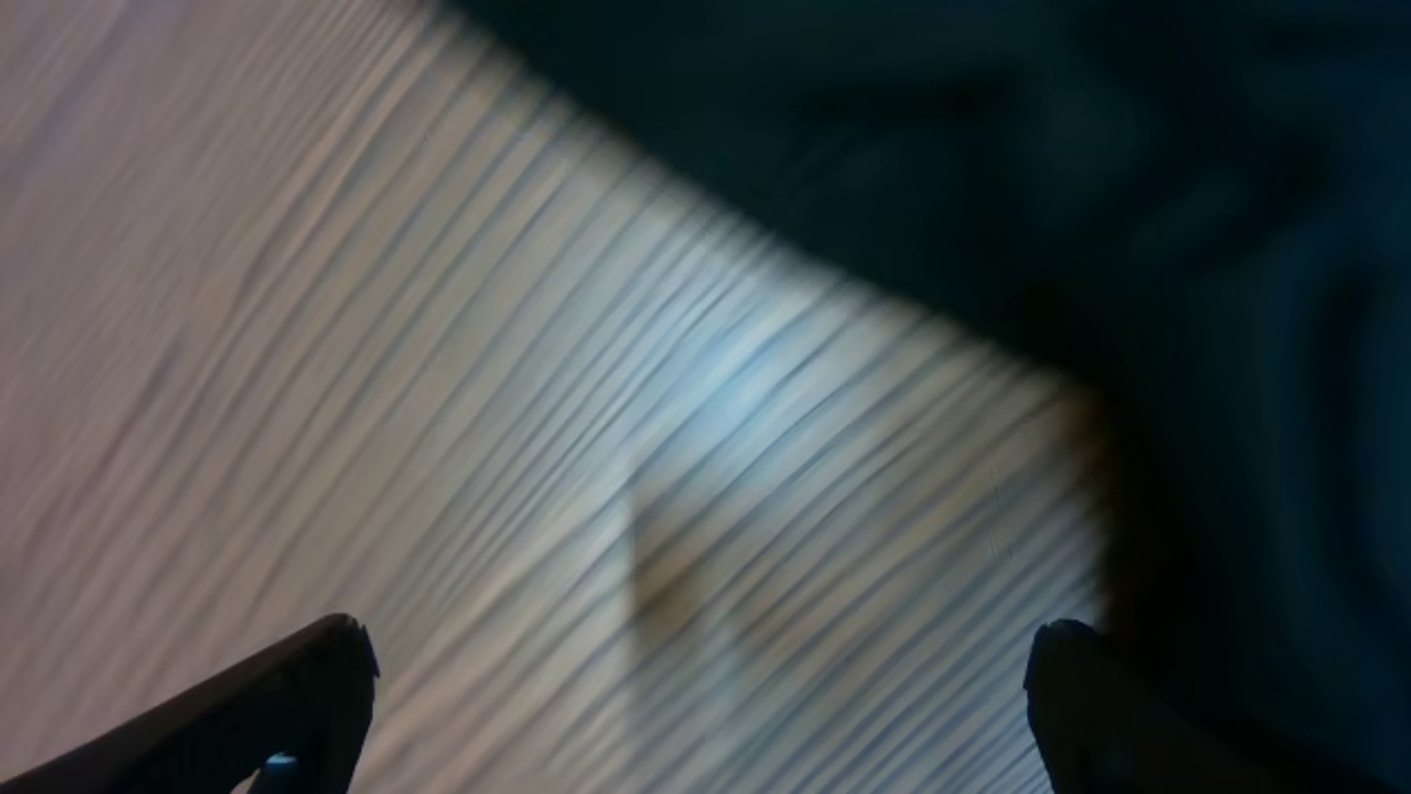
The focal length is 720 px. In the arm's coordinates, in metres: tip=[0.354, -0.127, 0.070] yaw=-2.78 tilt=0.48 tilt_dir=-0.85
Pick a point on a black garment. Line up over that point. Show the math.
Black garment: at (1110, 173)
Spot straight below the gripper: (759, 544)
Offset right in the picture ≈ 0.078 m
Offset up in the picture ≈ 0.086 m
Picture right, in the arm's axes = (cos(yaw), sin(yaw)) = (cos(-2.78), sin(-2.78)) = (-0.935, -0.354)
Picture up, in the arm's axes = (-sin(yaw), cos(yaw)) = (0.354, -0.935)
Move = offset right * picture right + offset up * picture up = 0.078 * (-0.935, -0.354) + 0.086 * (0.354, -0.935) = (-0.042, -0.108) m
New position = tip + move = (0.354, -0.127) + (-0.042, -0.108) = (0.312, -0.235) m
Length of the move = sqrt((-0.042)^2 + (-0.108)^2) = 0.116 m
Lined up before moving (within 0.02 m)? 0.116 >= 0.02, so no
